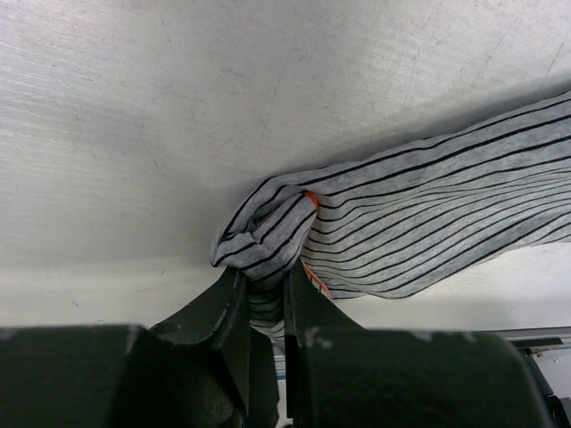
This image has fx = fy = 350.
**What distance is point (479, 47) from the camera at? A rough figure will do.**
0.10 metres.

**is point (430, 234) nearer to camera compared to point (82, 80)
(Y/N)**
N.

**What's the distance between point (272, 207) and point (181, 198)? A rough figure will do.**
0.03 metres.

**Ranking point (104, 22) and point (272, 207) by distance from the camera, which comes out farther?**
Point (272, 207).

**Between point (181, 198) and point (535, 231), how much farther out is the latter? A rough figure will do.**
0.04 metres.

